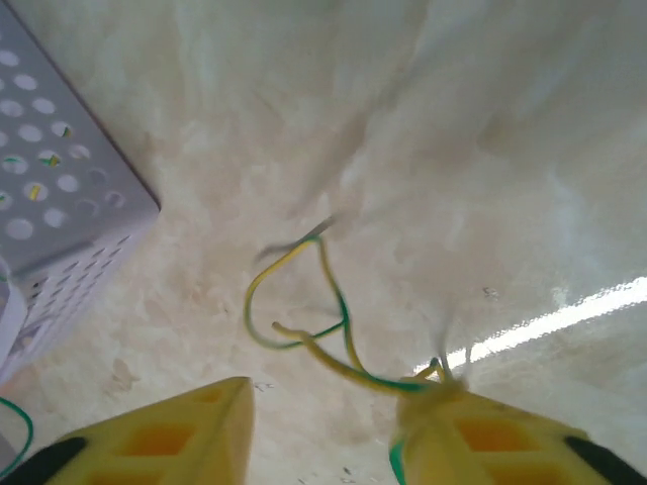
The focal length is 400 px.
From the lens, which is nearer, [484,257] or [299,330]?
[484,257]

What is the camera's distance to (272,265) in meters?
0.198

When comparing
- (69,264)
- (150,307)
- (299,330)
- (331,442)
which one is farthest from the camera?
(150,307)

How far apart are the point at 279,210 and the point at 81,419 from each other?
402 millimetres

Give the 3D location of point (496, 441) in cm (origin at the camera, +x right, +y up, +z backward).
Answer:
(3.1, -3.5, -7.2)

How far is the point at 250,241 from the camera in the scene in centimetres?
19.9

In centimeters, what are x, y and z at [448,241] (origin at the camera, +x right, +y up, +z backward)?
(4.7, 0.2, -15.0)

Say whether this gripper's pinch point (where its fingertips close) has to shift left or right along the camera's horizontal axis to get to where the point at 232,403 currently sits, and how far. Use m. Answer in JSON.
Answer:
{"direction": "left", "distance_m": 0.018}

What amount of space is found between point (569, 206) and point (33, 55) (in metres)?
0.262

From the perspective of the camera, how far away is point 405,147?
14.3 centimetres

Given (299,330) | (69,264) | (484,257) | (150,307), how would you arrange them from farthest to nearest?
(150,307)
(299,330)
(69,264)
(484,257)

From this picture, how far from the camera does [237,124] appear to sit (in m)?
0.175

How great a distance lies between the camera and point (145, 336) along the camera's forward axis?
28.8cm

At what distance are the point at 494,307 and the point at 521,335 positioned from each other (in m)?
0.015

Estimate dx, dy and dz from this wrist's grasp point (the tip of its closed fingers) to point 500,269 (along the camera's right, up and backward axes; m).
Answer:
(0.064, 0.027, -0.051)

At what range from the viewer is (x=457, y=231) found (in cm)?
14.7

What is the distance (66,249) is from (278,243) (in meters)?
0.093

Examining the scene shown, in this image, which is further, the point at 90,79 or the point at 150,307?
the point at 150,307

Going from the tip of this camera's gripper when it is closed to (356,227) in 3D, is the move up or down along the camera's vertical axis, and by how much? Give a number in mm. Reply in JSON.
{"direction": "up", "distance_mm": 43}

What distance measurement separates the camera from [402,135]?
14.2 centimetres

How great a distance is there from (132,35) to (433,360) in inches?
7.96

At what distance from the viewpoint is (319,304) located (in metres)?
0.194

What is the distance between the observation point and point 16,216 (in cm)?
16.2

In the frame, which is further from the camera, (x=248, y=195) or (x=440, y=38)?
(x=248, y=195)

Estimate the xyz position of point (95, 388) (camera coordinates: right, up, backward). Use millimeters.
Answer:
(-217, -135, -375)

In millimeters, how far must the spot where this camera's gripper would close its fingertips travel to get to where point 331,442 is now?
160

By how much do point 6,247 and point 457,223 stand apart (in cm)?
17.5
